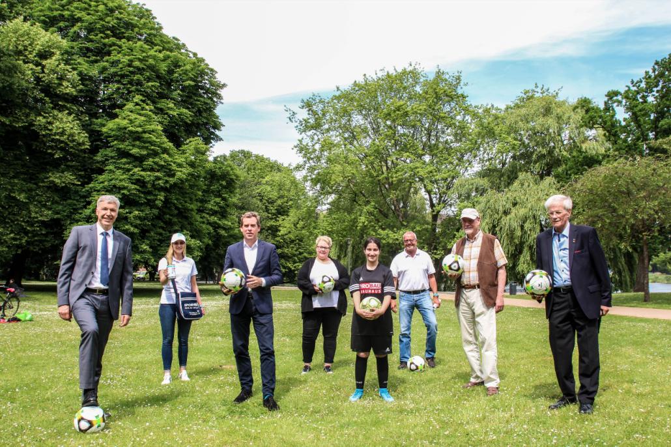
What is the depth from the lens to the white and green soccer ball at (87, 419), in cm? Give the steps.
Edges: (73, 419), (105, 419)
True size parallel to the image plane ≈ 36.2 cm
Size in the image = 105 - 73 = 32 px
Focal length ≈ 510 px
Distance = focal length × true size / size in the image = 510 × 36.2 / 32 = 576.9 cm
